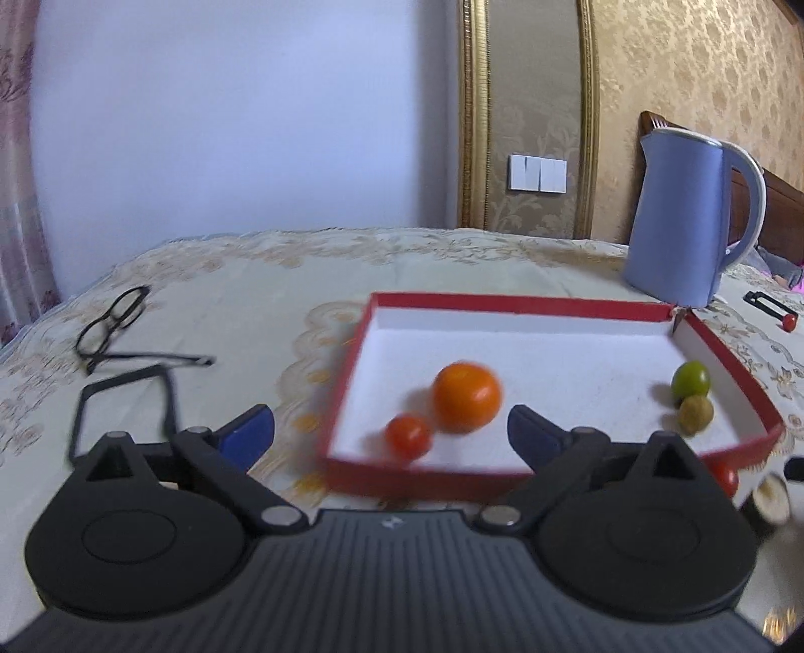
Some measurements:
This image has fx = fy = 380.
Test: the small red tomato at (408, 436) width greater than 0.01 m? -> yes
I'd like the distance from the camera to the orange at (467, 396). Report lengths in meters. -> It's 0.207 m away.
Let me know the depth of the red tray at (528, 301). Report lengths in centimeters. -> Around 31.6 cm.
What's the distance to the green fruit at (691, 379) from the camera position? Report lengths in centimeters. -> 21.0 cm from the camera.
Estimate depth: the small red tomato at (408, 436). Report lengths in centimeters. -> That's 19.0 cm.
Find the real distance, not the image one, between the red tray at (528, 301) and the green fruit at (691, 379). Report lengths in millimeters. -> Best guess: 160 mm.
